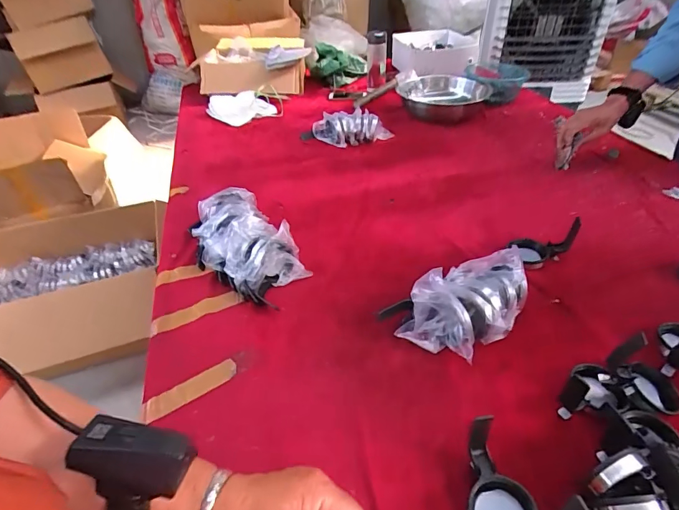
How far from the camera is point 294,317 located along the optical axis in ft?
2.130

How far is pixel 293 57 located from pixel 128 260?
1002mm

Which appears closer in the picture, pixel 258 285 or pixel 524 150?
pixel 258 285

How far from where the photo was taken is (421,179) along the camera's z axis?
1.011 m

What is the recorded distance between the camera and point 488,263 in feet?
2.183

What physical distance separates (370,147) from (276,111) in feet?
1.450

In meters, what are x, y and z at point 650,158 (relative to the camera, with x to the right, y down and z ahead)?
(0.800, -0.248, 1.037)

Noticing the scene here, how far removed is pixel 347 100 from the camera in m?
1.467

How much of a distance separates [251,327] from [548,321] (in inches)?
19.02

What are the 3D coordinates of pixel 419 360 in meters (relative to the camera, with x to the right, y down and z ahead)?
(0.114, 0.150, 0.571)

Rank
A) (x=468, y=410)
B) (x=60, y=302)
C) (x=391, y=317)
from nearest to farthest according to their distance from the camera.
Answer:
(x=468, y=410) < (x=391, y=317) < (x=60, y=302)

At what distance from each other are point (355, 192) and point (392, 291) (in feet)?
1.107

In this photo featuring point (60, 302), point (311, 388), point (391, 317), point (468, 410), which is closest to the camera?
point (468, 410)

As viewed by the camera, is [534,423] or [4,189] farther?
[4,189]

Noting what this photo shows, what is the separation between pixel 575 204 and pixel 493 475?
0.652 meters

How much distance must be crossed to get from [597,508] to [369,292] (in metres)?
0.408

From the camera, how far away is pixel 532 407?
0.519 metres

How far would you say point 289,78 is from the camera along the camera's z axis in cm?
143.4

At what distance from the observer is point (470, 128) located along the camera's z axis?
44.43 inches

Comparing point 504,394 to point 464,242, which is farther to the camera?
point 464,242

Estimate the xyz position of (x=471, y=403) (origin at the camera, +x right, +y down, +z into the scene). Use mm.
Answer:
(170, 190, 518)

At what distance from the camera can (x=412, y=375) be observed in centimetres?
55.5

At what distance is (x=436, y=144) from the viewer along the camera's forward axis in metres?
1.100
